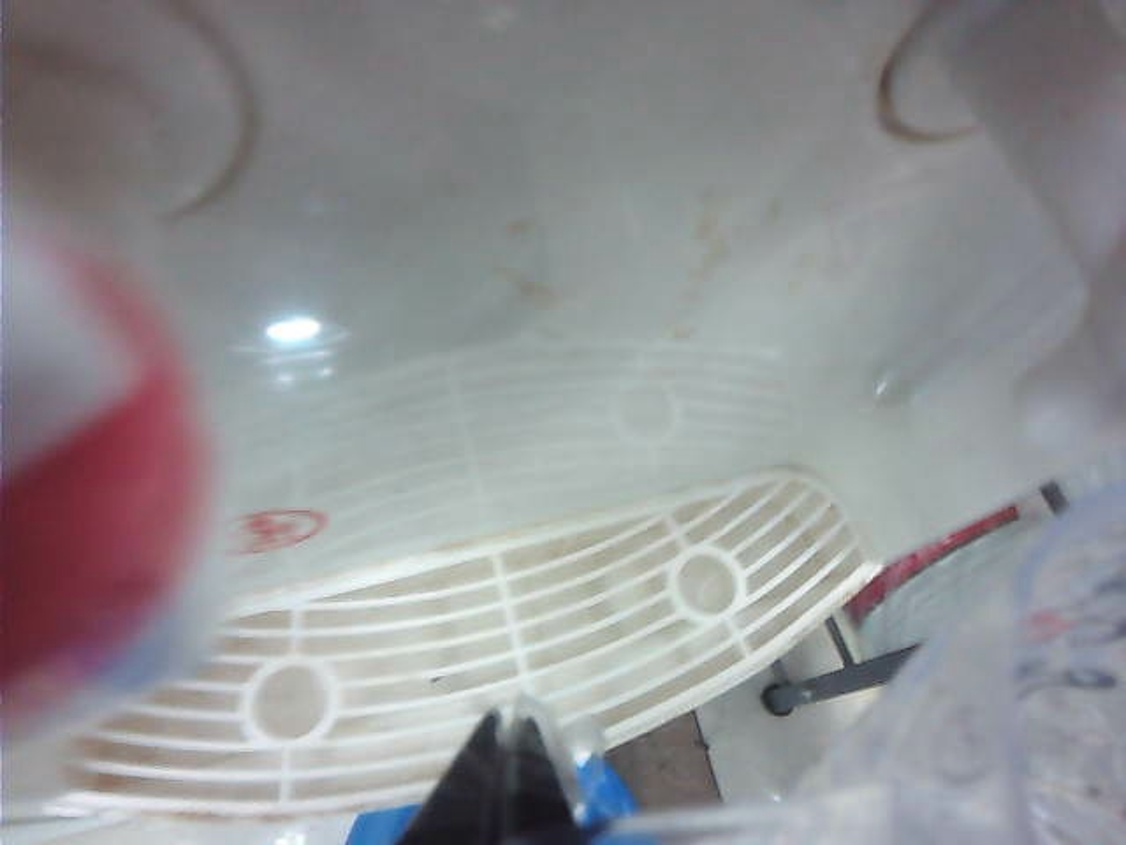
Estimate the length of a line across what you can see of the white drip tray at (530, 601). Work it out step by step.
Physical size ~ 23.0 cm
Opposite edges: (69, 773), (860, 554)
Size in pixels = sqrt((860 - 69)**2 + (773 - 554)**2) = 821 px
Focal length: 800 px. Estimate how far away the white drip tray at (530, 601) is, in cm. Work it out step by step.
Distance = focal length * physical size / size in pixels = 800 * 23.0 / 821 = 22.4 cm
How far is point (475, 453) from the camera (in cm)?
17.3
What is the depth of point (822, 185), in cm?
11.5
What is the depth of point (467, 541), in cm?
23.4
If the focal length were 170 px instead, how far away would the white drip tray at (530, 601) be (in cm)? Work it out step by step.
Distance = focal length * physical size / size in pixels = 170 * 23.0 / 821 = 4.8 cm
